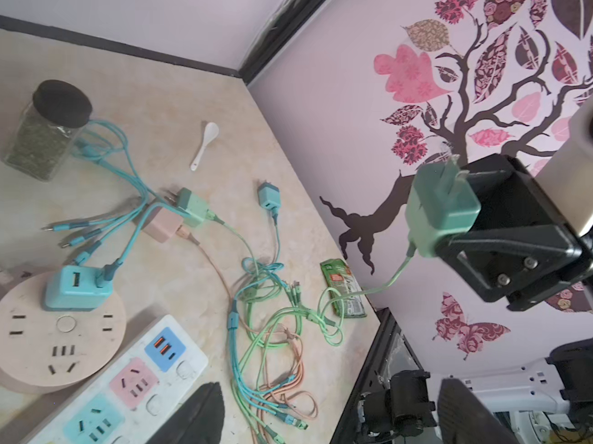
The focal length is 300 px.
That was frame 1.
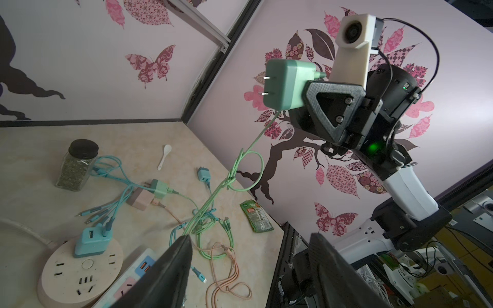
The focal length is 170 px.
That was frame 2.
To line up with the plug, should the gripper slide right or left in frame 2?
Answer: left
